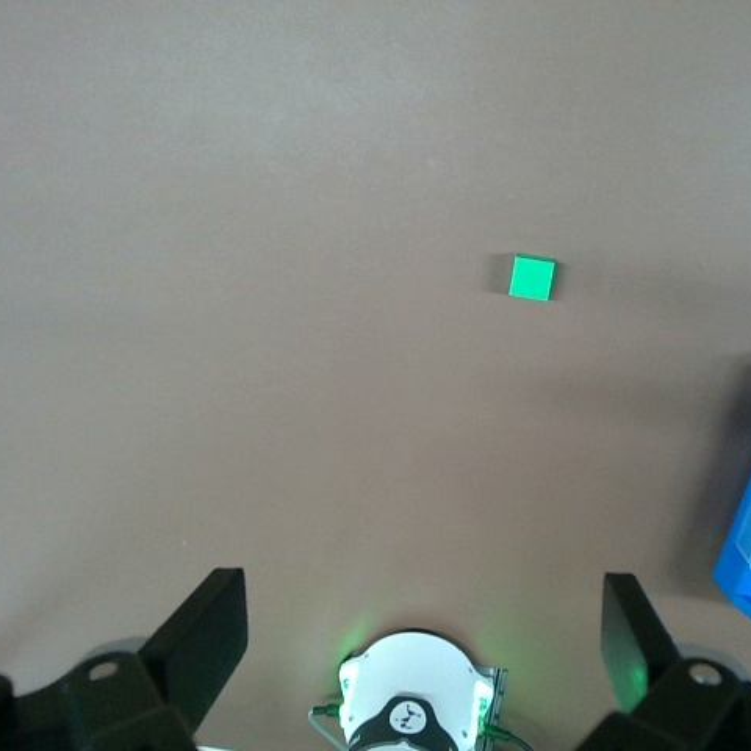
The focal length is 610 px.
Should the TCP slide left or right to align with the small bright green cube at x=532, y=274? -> Right.
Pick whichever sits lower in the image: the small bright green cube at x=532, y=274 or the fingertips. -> The fingertips.
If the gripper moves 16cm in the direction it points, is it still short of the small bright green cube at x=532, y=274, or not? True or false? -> True.
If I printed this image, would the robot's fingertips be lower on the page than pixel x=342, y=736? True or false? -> False.
